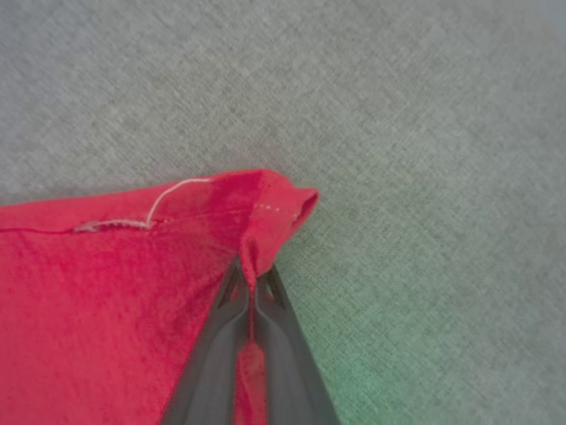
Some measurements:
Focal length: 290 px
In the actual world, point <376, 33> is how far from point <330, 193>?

0.06 m

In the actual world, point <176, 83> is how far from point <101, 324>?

0.08 m

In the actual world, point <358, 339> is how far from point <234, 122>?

0.08 m

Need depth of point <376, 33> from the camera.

0.10 m

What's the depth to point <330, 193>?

0.10 m

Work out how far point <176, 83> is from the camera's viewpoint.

0.09 m

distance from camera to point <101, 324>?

0.09 m

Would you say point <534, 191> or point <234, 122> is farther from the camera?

point <534, 191>

